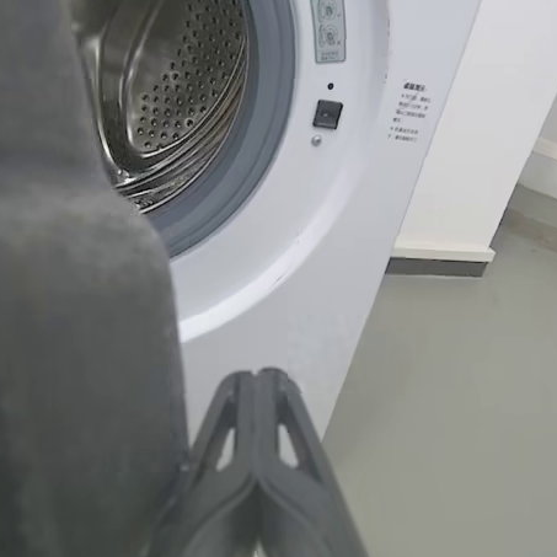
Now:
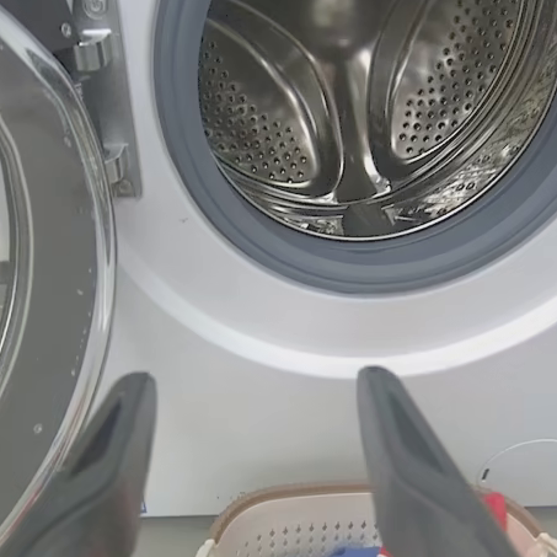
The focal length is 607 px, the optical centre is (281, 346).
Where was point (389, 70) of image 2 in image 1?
[120, 61]
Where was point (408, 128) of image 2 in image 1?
[145, 122]
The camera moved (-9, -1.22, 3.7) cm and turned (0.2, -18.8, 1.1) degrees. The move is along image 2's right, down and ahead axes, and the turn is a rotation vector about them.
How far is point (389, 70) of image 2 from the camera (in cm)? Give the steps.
In image 1: (120, 61)
Lens distortion: small
Without the rotation = (120, 61) rotated by (-0.2, 18.8, -1.1) degrees = (318, 74)
Shift in x = 318 - 389 = -71 px
Pixels from centre = 318 - 281 = 37 px
Depth = (focal length * move right - pixels from centre * move ahead) / shift = (607 * (-9) - 37 * 3.7) / (-71) = (-5463 - 136.9) / (-71) = -5599.9 / (-71) = 78.9 cm
